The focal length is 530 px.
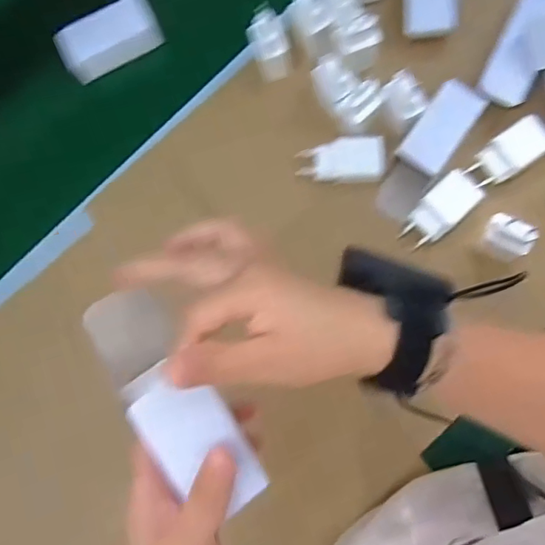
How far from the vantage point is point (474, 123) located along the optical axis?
1.566ft

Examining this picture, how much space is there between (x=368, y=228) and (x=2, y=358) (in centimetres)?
37.7

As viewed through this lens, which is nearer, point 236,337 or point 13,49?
point 236,337

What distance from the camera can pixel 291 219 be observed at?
0.499 meters

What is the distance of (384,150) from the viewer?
19.06 inches

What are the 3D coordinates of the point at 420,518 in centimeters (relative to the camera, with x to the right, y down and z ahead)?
(10.1, 16.4, 35.2)

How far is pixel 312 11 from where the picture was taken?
0.491 m

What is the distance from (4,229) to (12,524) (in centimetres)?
34.1

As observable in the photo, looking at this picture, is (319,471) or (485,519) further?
(319,471)

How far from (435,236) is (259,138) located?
20.2 centimetres

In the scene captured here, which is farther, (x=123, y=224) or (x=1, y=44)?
(x=1, y=44)

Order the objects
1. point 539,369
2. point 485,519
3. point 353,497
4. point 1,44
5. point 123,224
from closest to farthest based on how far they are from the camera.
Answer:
point 539,369 < point 485,519 < point 353,497 < point 123,224 < point 1,44

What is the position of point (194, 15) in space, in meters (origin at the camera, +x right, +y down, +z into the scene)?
(-0.109, -0.375, 0.782)

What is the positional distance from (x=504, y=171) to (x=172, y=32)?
53.2 centimetres

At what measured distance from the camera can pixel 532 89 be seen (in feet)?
1.530

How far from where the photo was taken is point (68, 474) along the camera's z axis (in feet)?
1.922

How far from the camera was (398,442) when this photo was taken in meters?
0.464

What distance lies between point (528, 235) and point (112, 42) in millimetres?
450

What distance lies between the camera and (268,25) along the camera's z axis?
0.489 meters

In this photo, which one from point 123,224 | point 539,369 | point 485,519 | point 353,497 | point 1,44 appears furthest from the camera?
point 1,44

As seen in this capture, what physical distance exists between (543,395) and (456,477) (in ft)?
0.354

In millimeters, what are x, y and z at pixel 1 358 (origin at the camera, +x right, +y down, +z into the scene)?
(-259, 83, 549)

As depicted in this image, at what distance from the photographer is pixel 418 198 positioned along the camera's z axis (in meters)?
0.480
